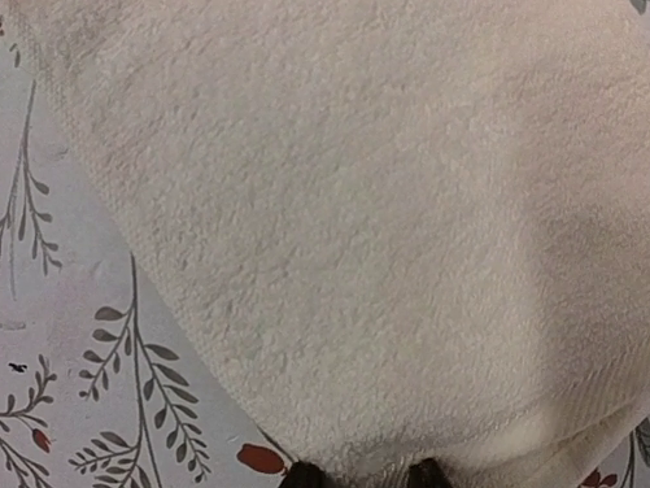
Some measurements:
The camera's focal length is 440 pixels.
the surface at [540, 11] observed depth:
3.2 in
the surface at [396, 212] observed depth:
3.3 in
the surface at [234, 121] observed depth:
3.3 in
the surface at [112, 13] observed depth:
3.2 in
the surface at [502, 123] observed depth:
3.3 in
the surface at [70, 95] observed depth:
3.3 in
